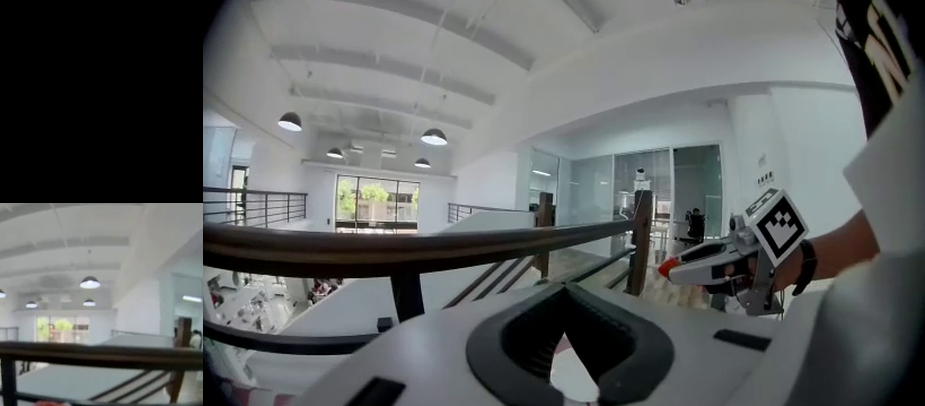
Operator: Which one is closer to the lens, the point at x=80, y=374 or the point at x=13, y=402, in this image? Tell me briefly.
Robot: The point at x=13, y=402 is closest.
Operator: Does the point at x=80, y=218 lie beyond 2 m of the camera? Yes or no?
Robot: yes
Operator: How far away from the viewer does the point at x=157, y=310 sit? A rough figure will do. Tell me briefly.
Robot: 3.3 m, roughly.
